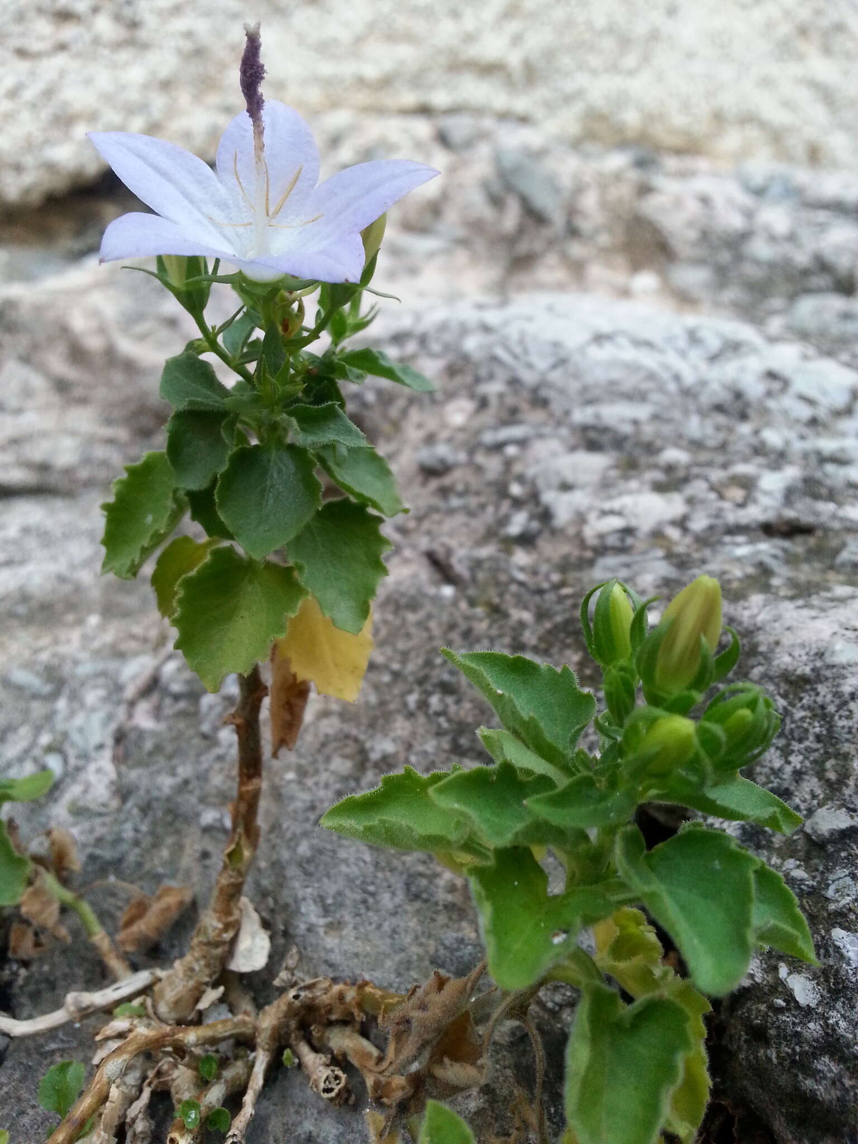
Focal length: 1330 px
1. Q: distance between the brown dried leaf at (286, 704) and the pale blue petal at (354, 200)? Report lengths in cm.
Approximately 6.8 centimetres
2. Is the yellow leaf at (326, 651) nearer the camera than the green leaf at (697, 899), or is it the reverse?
The green leaf
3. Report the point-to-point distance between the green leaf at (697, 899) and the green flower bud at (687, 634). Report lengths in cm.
Approximately 2.7 centimetres
